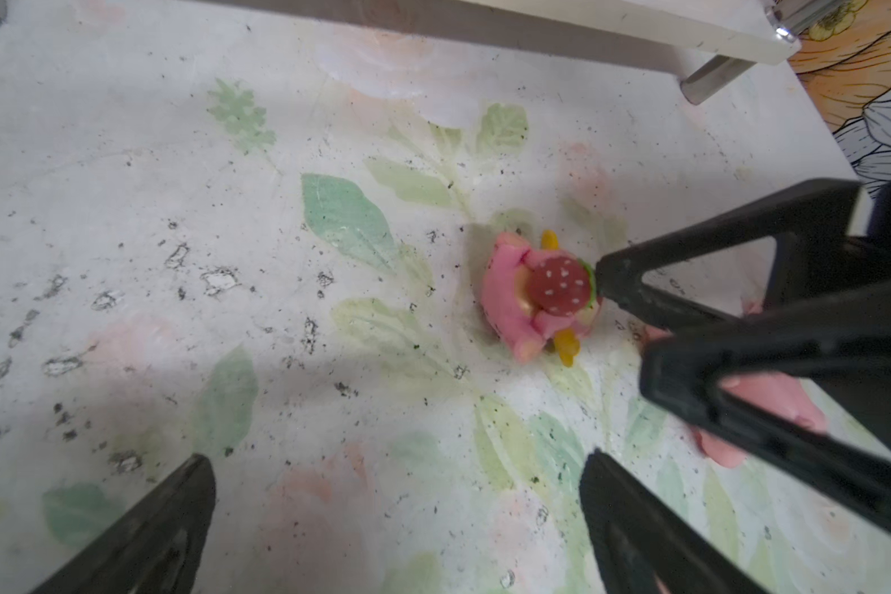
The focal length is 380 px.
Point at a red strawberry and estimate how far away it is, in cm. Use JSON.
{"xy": [559, 285], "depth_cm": 13.8}
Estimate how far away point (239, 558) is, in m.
0.113
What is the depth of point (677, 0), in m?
0.217
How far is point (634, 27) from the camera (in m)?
0.208
